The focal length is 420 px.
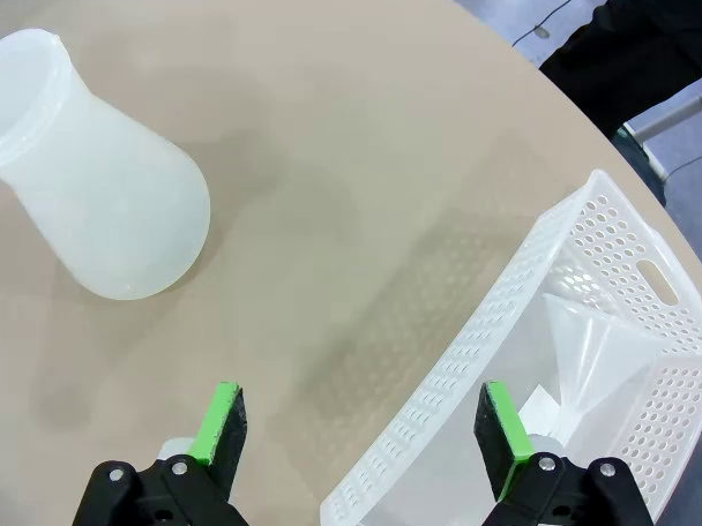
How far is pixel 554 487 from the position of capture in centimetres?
8.0

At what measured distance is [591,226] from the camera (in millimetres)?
272

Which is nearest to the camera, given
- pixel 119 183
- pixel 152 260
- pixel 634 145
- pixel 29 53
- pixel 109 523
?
pixel 109 523

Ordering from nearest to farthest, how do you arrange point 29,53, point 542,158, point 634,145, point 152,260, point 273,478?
point 29,53, point 152,260, point 273,478, point 542,158, point 634,145

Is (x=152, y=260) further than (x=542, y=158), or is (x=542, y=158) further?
(x=542, y=158)

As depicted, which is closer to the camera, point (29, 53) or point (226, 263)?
point (29, 53)

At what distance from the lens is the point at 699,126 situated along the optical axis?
1438mm

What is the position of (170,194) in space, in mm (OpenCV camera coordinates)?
(-92, -36, 199)

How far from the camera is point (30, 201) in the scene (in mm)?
128

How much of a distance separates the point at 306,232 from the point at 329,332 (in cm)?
6.6

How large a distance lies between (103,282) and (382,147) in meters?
0.204

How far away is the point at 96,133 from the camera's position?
5.11 inches

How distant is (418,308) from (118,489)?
22.2cm

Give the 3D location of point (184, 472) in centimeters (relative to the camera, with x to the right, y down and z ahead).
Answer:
(-4.1, 5.1, 8.8)

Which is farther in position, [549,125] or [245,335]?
[549,125]

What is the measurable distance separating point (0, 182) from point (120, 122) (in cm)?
18.8

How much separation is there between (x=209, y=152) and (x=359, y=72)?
4.99 inches

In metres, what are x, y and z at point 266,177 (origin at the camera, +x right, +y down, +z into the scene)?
(-0.056, -0.057, 0.270)

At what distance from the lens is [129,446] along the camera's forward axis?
22.7 cm

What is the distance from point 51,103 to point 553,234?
25.6 centimetres

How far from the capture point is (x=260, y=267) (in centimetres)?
26.0

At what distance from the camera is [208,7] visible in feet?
0.925

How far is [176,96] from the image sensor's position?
267 millimetres
